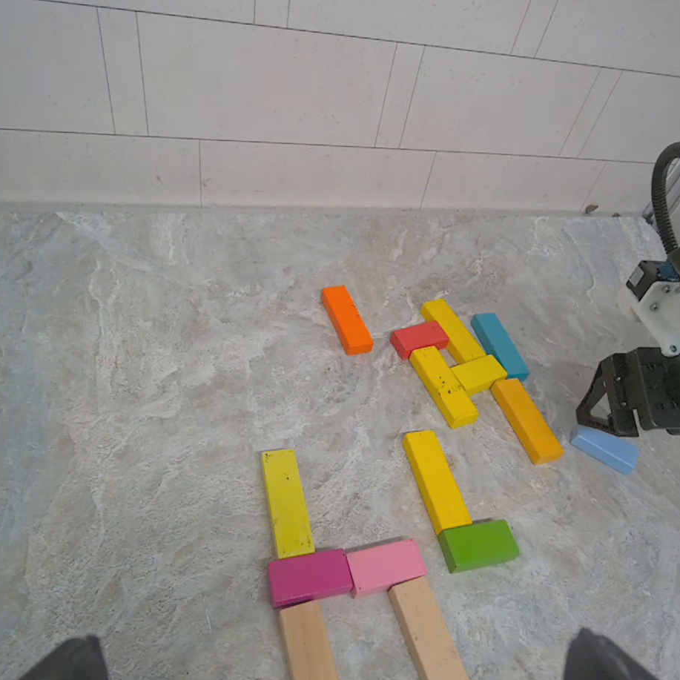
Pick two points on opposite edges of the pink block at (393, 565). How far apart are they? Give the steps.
True span ~ 5.6 cm
Endpoints: (351, 576), (422, 558)
Apparent span = sqrt((422 - 351)**2 + (576 - 558)**2) = 73 px
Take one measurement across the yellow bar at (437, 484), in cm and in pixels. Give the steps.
True span ~ 8.4 cm
Endpoints: (416, 431), (454, 527)
Apparent span = sqrt((454 - 416)**2 + (527 - 431)**2) = 103 px
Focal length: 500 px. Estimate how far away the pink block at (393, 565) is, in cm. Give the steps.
Depth = focal length * true span / apparent span = 500 * 5.6 / 73 = 38.4 cm
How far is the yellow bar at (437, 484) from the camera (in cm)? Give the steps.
Depth = focal length * true span / apparent span = 500 * 8.4 / 103 = 40.8 cm
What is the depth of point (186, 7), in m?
0.50
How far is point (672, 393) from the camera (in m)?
0.41
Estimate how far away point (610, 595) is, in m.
0.40
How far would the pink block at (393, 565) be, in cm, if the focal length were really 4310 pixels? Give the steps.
Depth = focal length * true span / apparent span = 4310 * 5.6 / 73 = 330.6 cm
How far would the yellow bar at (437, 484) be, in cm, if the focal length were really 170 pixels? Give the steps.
Depth = focal length * true span / apparent span = 170 * 8.4 / 103 = 13.9 cm
